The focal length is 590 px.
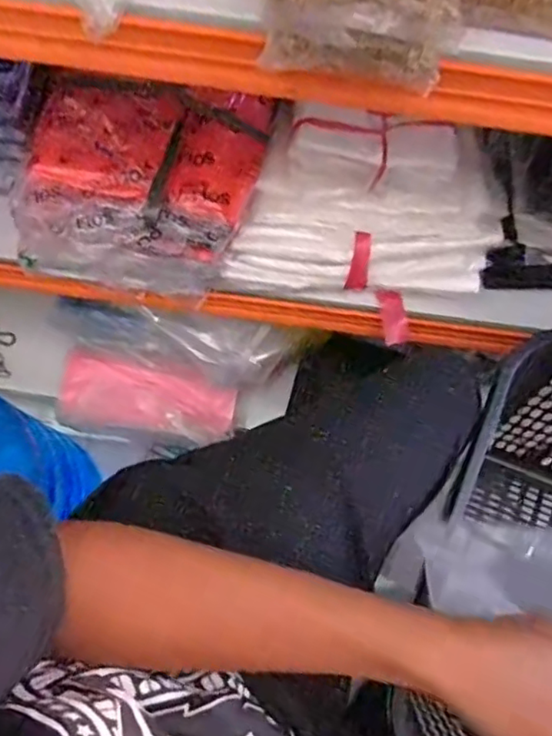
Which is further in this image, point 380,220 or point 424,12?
point 380,220

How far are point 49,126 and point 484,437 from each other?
1.676 ft

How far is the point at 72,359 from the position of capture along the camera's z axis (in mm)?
869

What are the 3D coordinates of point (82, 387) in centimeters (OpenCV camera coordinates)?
(-28.5, 2.9, 87.0)

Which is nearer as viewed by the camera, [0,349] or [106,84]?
[106,84]

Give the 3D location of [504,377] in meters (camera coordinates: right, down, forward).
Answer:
(0.211, 0.009, 0.544)

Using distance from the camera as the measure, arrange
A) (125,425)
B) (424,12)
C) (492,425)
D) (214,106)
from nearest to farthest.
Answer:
(424,12) → (492,425) → (214,106) → (125,425)

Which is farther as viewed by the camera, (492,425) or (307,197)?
(307,197)

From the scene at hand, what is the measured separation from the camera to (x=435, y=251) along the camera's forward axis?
615 mm

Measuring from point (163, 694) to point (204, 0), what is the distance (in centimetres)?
39.7

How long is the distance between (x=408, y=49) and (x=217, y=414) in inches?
25.65

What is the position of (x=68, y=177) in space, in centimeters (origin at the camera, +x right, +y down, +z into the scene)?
(-19.6, -18.1, 55.8)

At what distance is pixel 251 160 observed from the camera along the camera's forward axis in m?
0.588

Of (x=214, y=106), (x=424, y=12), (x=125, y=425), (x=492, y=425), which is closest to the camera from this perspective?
(x=424, y=12)

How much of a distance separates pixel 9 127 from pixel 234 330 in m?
0.324

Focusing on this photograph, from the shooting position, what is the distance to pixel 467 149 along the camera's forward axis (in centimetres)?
57.5

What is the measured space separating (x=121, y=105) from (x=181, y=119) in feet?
0.257

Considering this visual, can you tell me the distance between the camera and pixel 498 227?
58.6cm

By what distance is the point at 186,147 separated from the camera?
0.552m

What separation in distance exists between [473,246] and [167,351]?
0.438 meters

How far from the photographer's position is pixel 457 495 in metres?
0.511

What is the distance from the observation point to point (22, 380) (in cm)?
89.4

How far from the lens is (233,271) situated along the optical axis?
0.631 meters
